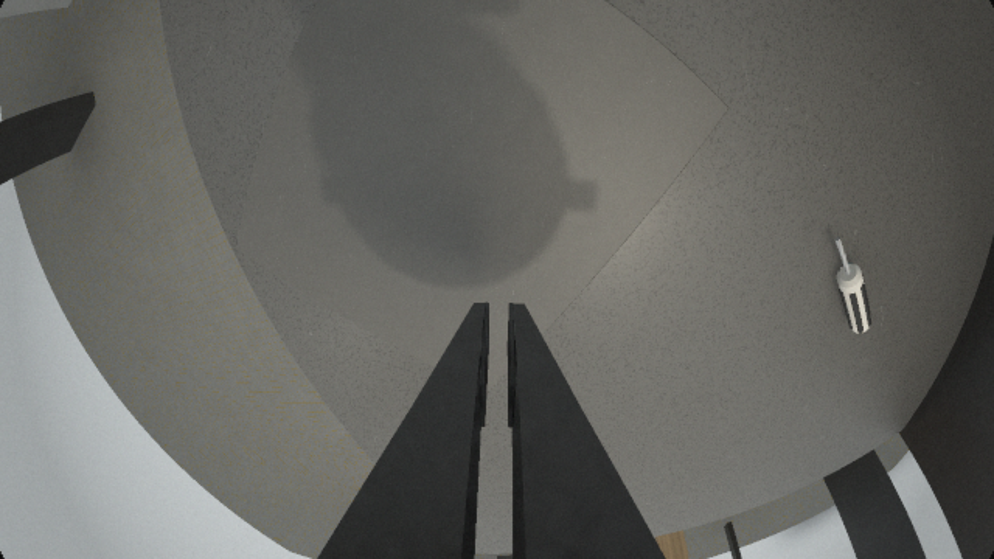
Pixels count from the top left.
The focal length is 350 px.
The arm's lateral step to align the jaws with the screwdriver at (853, 294) is 8.9 inches to the right.
Measured in the wrist cam image, the spot at (660, 514)'s vertical distance from the end effector's aim line is 12.9 inches down.
The screwdriver at (853, 294) lies ahead of the gripper tips, along the gripper axis, by 1.2 inches.
For the arm to point straight at the spot at (822, 413), its up/down shift in the gripper's own frame is 6.3 inches down.
The left-right offset of the spot at (660, 514) with respect to the end effector is 7.5 inches to the right.
To line the gripper up with the spot at (822, 413), it needs to move 12.8 inches to the right.
